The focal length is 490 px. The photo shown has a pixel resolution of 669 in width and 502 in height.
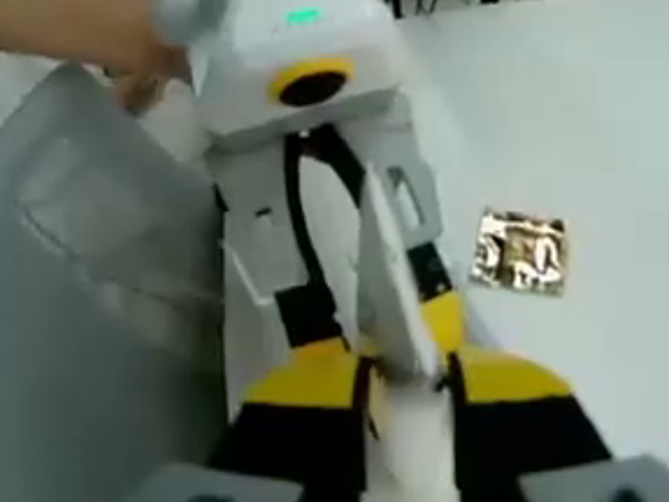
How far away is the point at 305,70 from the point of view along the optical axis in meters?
0.135

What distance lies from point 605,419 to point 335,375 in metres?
0.204

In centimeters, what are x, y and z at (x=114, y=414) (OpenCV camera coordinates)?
(-13.5, 10.6, 26.7)

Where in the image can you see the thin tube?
(386, 305)

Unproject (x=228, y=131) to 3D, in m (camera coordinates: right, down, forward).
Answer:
(-0.038, -0.041, 0.166)

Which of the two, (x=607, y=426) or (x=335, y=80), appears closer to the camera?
(x=335, y=80)

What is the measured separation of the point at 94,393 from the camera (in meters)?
0.261

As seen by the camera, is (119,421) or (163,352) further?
(163,352)

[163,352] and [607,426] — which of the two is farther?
[163,352]

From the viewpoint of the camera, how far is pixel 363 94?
0.167 metres

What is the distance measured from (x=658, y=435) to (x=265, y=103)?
0.851 feet

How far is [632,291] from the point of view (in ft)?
0.899

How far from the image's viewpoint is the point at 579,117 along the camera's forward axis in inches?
15.04

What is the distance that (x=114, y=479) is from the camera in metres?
0.252

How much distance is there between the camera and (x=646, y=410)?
227mm

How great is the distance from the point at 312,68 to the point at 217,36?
32mm

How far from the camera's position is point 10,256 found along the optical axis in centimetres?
23.3

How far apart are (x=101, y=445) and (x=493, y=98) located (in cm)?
42.3

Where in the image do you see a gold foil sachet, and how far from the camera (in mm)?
[519,249], 314 mm
